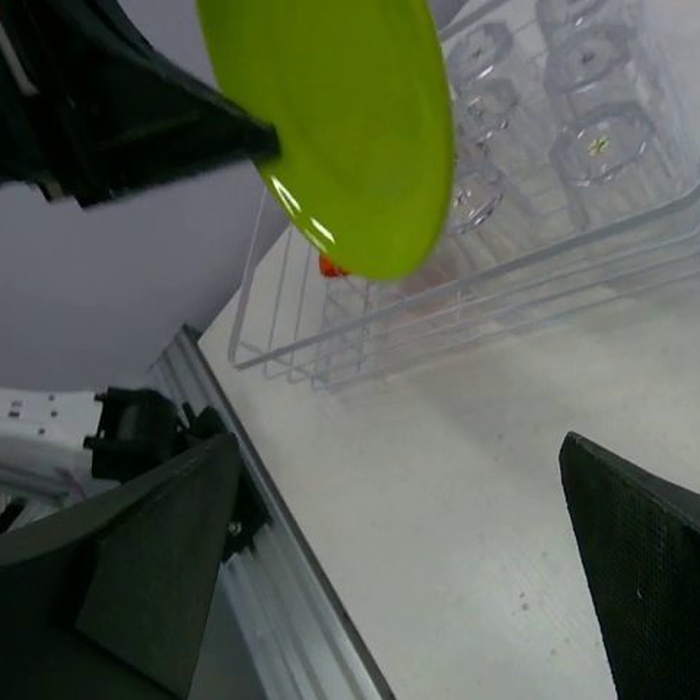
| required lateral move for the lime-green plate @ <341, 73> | left |
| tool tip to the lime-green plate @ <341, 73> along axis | 14.0 centimetres |
